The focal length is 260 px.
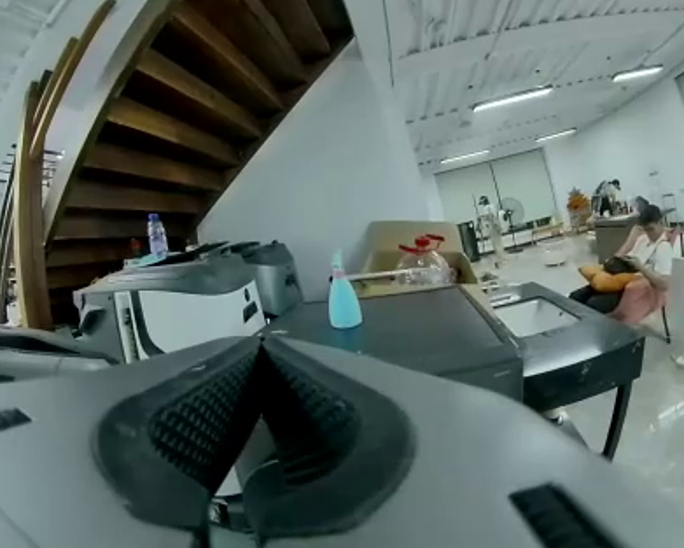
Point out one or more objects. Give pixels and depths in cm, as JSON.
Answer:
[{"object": "machine", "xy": [427, 330], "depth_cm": 62.3}]

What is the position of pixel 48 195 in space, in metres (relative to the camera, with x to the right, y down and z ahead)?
(-1.594, -0.336, 0.836)

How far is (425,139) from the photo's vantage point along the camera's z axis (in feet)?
15.252

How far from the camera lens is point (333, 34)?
1.502 m

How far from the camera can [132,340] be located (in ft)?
2.352

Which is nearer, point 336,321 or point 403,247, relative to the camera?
point 336,321

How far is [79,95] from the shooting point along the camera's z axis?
900 mm

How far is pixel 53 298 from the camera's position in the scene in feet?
3.959

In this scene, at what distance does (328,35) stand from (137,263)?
2059 mm

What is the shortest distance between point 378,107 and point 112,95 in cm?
176.7

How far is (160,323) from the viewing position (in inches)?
28.41

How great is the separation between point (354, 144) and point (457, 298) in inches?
57.53

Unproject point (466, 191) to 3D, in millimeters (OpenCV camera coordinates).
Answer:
(2861, -1704, 5762)

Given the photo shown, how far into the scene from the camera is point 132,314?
707mm

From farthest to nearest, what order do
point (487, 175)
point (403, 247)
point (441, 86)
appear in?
point (487, 175) > point (441, 86) > point (403, 247)

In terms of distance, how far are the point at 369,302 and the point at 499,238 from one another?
5994 mm

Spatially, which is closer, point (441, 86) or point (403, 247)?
point (403, 247)

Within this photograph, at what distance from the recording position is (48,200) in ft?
2.764
